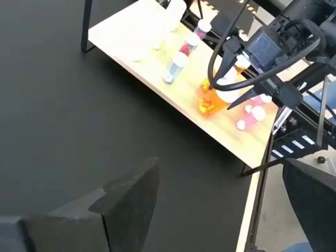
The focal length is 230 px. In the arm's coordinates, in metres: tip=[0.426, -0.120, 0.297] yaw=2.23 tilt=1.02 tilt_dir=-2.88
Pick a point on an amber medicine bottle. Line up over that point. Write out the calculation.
Amber medicine bottle: at (210, 98)
Going straight down, the gripper lands at: (99, 232)
Offset right in the image: about 0.125 m
Offset up in the image: about 0.226 m
Image right, in the arm's axes = (cos(yaw), sin(yaw)) = (cos(2.23), sin(2.23)) = (-0.612, 0.790)
Image up, in the arm's axes = (-sin(yaw), cos(yaw)) = (-0.790, -0.612)
Move = offset right * image right + offset up * image up = 0.125 * (-0.612, 0.790) + 0.226 * (-0.790, -0.612) = (-0.255, -0.040) m
Goal = tip + move = (0.426, -0.120) + (-0.255, -0.040) = (0.171, -0.160) m
Length of the move = sqrt((-0.255)^2 + (-0.040)^2) = 0.258 m
Lined up before the move (within 0.02 m)? 0.258 >= 0.02, so no
